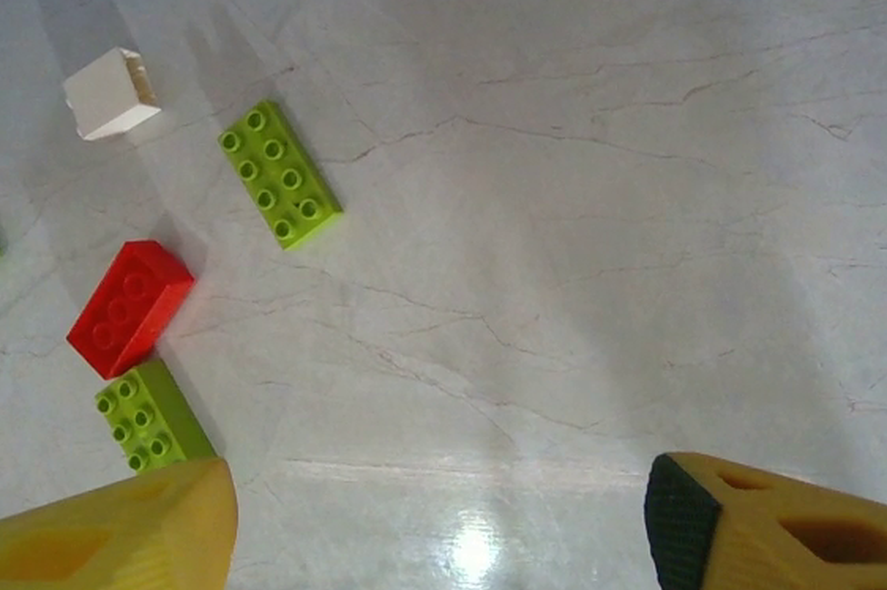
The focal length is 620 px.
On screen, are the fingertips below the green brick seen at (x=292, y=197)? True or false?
True

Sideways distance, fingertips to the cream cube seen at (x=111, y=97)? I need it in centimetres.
15.7 to the left

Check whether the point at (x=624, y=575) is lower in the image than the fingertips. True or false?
True

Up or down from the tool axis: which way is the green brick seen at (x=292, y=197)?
down

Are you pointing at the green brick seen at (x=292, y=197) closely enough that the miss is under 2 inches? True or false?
False

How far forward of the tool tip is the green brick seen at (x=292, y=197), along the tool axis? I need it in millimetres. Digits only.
194

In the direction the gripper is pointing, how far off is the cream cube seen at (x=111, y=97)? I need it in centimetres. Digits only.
23.3

